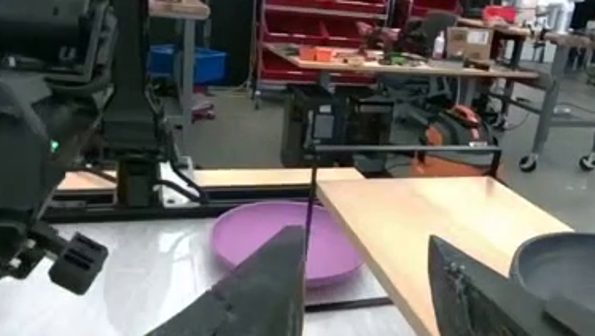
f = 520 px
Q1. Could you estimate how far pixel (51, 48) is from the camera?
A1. 361 mm

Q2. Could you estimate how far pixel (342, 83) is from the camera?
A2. 3411 mm

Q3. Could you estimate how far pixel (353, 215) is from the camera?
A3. 423 mm

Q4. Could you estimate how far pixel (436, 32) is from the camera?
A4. 3452 mm

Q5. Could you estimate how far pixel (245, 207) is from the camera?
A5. 689 mm

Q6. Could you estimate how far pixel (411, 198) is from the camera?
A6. 464 mm

